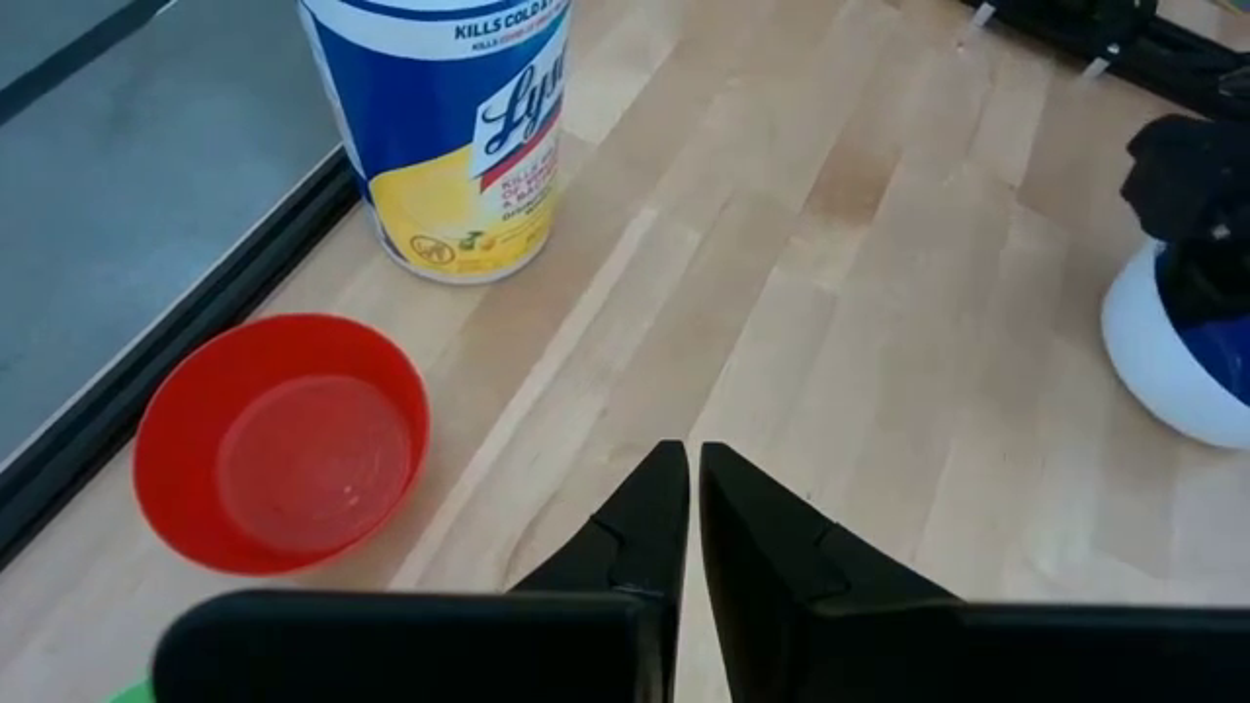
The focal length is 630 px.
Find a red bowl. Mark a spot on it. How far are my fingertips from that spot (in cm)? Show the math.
Where the fingertips would meet: pixel (689, 469), depth: about 11.0 cm
Red bowl: pixel (284, 428), depth: about 31.8 cm
Forward = object depth - fingertip depth = 31.8 - 11.0 = 20.8 cm
Right of the fingertips: about -18.5 cm
Down from the fingertips: about 1.6 cm
Total distance = sqrt(forward^2 + right^2 + down^2) = sqrt(20.8^2 + (-18.5)^2 + 1.6^2) = 27.9 cm
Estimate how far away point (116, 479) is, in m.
0.295
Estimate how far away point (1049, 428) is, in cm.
38.9
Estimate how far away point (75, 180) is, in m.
1.327
